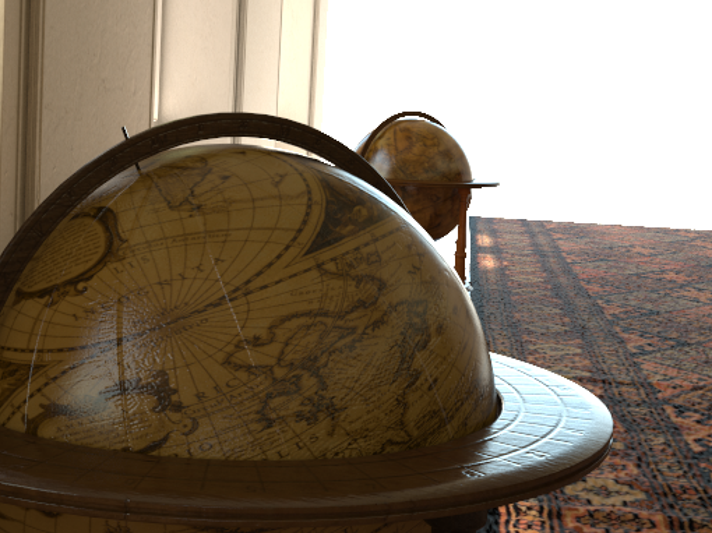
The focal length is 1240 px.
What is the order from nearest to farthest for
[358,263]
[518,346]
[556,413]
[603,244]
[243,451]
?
1. [243,451]
2. [358,263]
3. [556,413]
4. [518,346]
5. [603,244]

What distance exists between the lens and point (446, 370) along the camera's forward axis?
6.08ft

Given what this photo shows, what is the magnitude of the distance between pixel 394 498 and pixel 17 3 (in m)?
7.33

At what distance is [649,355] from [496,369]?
558 cm

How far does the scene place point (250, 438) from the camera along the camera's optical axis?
5.50 feet

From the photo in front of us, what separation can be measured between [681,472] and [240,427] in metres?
3.87

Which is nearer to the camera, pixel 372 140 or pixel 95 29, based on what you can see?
pixel 372 140

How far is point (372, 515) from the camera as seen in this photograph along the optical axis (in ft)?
5.05

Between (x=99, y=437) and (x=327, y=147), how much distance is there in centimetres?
72

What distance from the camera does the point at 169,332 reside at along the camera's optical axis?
5.57 ft

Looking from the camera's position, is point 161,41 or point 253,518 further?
point 161,41

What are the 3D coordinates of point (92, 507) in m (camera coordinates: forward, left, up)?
(1.50, 0.32, -0.29)

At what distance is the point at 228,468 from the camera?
1622 millimetres

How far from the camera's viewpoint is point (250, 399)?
1.68 m

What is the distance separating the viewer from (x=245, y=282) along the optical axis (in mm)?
1733

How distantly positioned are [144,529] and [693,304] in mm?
8719

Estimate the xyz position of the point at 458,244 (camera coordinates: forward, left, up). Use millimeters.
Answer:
(8354, -686, 147)

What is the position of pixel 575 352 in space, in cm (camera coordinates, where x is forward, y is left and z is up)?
(765, -134, -52)

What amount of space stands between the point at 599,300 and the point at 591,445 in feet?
26.7

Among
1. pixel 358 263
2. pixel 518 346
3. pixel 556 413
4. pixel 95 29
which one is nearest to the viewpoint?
pixel 358 263

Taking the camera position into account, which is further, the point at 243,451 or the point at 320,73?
the point at 320,73

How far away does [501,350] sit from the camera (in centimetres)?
755

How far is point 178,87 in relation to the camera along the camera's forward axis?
15854mm
